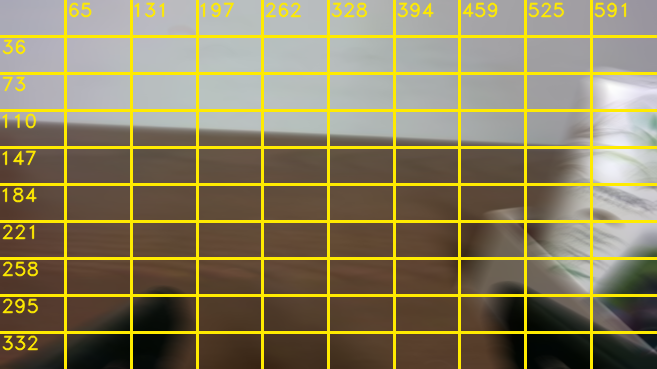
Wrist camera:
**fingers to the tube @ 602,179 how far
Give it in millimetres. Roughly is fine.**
214 millimeters

